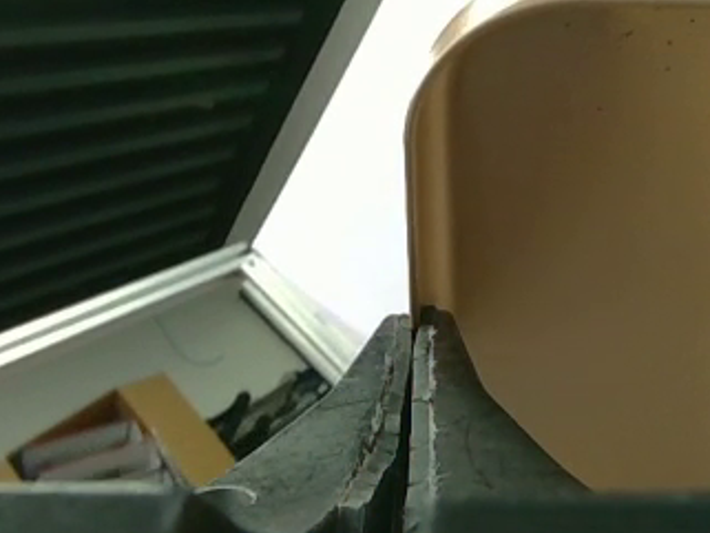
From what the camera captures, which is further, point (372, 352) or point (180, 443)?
point (180, 443)

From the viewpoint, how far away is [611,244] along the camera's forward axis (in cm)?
15.2

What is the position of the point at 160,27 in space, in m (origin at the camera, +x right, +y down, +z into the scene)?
(-0.414, -0.514, 1.904)

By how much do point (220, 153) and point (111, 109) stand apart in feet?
1.724

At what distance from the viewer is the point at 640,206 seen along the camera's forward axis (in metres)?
0.149

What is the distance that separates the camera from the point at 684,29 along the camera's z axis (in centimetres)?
13.5

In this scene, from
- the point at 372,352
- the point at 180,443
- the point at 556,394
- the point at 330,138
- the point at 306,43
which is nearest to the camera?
the point at 372,352

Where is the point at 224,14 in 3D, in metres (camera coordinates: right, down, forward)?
(-0.299, -0.585, 2.039)

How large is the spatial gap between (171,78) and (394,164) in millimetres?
1409

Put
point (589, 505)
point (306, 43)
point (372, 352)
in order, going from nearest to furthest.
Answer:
1. point (589, 505)
2. point (372, 352)
3. point (306, 43)

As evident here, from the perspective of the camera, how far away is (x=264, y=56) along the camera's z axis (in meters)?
2.273

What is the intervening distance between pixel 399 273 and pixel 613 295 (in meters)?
0.725

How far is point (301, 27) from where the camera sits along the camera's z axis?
2.314 metres

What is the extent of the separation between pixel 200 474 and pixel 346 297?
1.093 meters

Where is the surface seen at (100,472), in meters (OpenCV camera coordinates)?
(-0.508, 0.413, 1.851)

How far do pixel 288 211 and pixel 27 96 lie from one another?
1105mm

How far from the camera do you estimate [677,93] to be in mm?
139

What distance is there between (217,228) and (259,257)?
1819 millimetres

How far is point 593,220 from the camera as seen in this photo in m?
0.151

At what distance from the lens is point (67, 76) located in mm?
1808

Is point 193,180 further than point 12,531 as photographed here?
Yes

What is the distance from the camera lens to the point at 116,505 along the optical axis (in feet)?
0.118

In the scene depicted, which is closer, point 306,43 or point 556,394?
point 556,394
